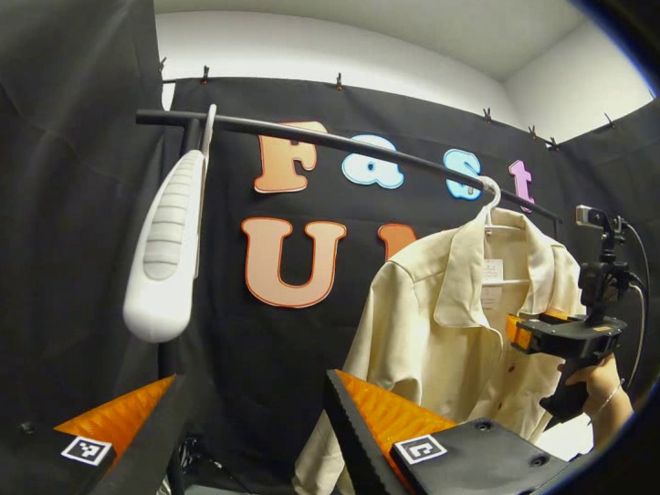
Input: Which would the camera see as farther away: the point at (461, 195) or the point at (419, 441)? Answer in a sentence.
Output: The point at (461, 195) sits farther back.
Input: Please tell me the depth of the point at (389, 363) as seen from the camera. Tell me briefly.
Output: 0.395m.
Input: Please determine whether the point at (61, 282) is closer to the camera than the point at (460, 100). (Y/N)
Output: Y
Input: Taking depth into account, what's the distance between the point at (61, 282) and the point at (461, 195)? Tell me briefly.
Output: 1.241m
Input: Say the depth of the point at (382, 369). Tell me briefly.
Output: Maybe 0.404m.
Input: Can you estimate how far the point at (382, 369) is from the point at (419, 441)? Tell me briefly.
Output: Looks like 0.358m.
